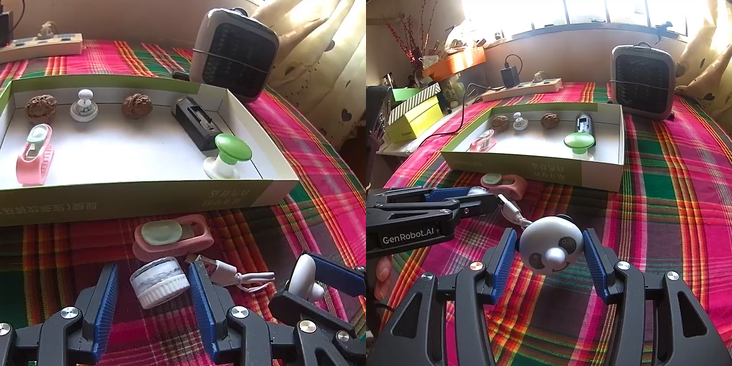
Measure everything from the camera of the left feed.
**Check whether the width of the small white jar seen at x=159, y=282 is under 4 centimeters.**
Yep.

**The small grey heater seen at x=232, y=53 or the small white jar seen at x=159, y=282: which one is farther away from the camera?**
small grey heater

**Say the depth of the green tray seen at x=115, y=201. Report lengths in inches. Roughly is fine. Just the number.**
5

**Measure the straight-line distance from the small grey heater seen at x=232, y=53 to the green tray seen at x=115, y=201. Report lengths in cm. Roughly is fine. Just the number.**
26

